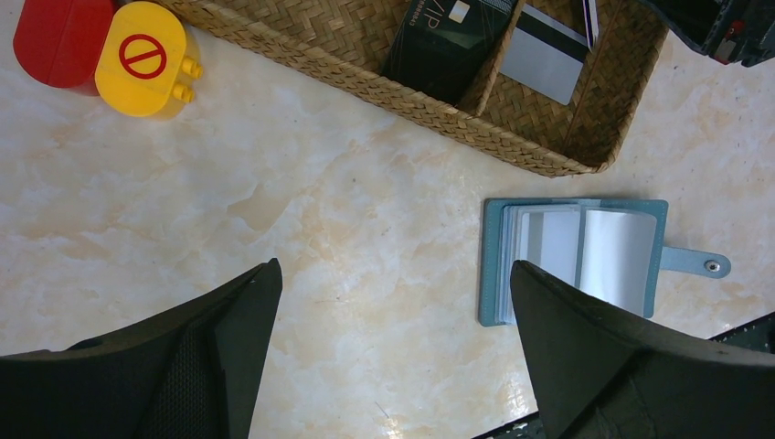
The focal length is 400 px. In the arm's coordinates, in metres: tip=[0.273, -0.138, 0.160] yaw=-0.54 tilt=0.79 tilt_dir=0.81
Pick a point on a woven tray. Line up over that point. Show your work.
Woven tray: pixel (326, 37)
Spot straight below the gripper: (351, 225)
Offset right in the picture ≈ -0.016 m
Offset up in the picture ≈ 0.130 m
Picture right, in the arm's axes = (cos(yaw), sin(yaw)) = (cos(-0.54), sin(-0.54)) = (0.858, -0.514)
Picture up, in the arm's axes = (-sin(yaw), cos(yaw)) = (0.514, 0.858)
Move = offset right × picture right + offset up × picture up = -0.016 × (0.858, -0.514) + 0.130 × (0.514, 0.858) = (0.053, 0.120) m
Goal = tip + move = (0.273, -0.138) + (0.053, 0.120) = (0.326, -0.018) m
Length of the move = √(0.053² + 0.120²) = 0.131 m
Lined up before the move (within 0.02 m)? 0.131 ≥ 0.02, so no
